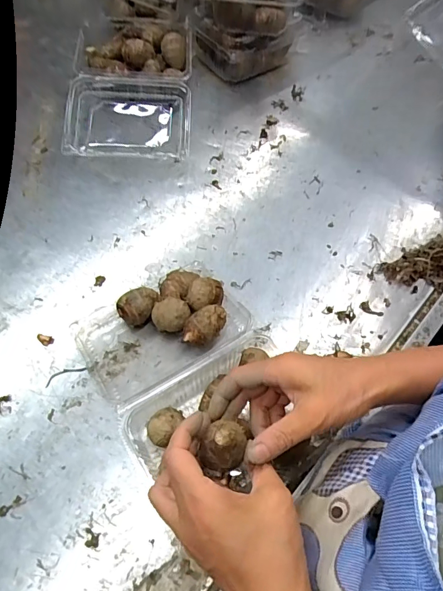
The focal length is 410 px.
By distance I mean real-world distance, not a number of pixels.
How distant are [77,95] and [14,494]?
52.0 centimetres

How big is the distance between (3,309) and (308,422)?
367 mm

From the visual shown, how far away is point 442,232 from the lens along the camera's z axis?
1.806 feet

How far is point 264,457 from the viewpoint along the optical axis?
0.946 ft

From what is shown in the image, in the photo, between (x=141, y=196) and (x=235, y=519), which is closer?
(x=235, y=519)

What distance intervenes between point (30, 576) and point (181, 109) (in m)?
0.591

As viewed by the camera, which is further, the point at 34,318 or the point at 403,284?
the point at 403,284

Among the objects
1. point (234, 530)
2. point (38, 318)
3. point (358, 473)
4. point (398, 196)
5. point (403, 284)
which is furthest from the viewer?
point (398, 196)

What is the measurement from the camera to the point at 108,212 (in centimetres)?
54.5

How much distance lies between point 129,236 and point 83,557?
1.147 ft

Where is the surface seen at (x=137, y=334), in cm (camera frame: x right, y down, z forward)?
(-9.5, 4.4, 46.3)

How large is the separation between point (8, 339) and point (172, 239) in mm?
224

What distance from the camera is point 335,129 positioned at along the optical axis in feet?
2.123

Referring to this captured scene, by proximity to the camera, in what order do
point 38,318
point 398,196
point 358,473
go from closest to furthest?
point 358,473 < point 38,318 < point 398,196

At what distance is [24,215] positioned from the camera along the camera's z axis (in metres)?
0.537

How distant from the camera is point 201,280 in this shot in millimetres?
446

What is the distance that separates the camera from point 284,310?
0.490 m

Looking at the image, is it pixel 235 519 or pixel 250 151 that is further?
pixel 250 151

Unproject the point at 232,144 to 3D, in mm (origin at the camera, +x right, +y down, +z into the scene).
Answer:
(17, -227, 614)

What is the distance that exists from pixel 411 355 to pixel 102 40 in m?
0.642

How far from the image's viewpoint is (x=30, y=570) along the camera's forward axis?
357mm

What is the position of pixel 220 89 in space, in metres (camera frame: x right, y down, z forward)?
(-0.001, -0.332, 0.660)

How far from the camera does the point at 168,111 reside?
1.991ft
